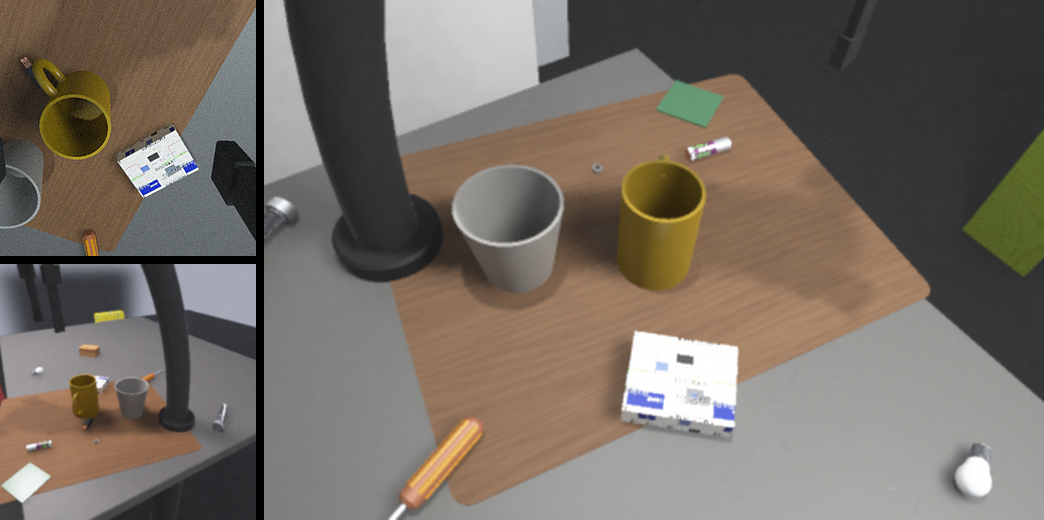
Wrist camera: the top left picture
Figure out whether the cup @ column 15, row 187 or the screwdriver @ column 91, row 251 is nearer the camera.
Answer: Closer: the cup
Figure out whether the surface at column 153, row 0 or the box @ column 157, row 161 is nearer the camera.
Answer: Closer: the surface at column 153, row 0
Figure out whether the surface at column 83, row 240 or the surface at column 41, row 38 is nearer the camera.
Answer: Closer: the surface at column 41, row 38
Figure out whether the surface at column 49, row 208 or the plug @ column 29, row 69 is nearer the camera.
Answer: Closer: the plug @ column 29, row 69
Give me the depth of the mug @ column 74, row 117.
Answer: Around 36.9 cm.
